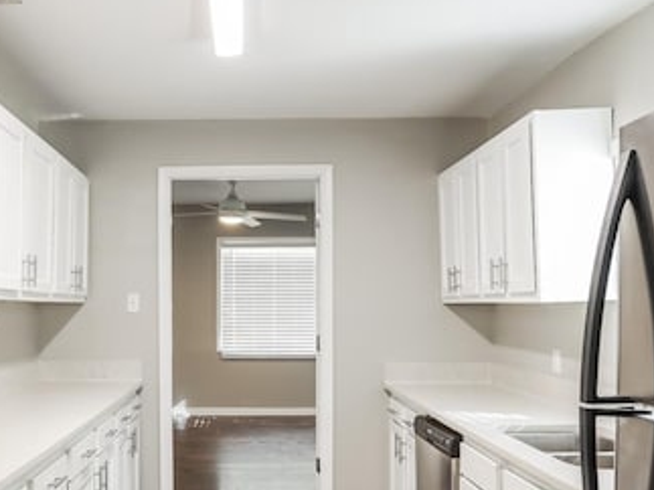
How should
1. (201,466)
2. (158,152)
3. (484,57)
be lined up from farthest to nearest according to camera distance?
(201,466)
(158,152)
(484,57)

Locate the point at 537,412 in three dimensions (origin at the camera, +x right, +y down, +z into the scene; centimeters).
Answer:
(95, 79, 305)

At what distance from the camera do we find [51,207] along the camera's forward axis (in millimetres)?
3027

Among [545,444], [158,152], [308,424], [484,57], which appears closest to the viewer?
[545,444]

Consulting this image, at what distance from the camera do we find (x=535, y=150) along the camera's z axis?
288 centimetres

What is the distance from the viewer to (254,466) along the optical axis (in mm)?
5182

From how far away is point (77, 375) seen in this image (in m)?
3.68

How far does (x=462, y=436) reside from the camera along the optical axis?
8.87 ft

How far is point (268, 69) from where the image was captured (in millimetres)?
3214

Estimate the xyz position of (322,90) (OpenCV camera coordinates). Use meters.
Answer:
(-0.05, -0.83, 3.57)

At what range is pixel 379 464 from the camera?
396cm

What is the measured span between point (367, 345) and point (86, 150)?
7.21 feet

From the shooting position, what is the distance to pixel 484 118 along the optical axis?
429 centimetres

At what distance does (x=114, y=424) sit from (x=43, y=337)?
1.07m

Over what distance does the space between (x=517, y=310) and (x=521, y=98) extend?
119 centimetres

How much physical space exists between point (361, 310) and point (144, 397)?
149 centimetres

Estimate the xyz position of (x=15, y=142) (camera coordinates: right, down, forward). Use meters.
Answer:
(-1.35, -0.45, 2.56)

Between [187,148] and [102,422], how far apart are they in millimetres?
1935

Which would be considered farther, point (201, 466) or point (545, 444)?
point (201, 466)

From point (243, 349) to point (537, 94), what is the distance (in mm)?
4713

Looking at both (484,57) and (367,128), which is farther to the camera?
(367,128)

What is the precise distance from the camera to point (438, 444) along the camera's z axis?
9.42 ft

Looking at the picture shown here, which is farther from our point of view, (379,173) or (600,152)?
(379,173)
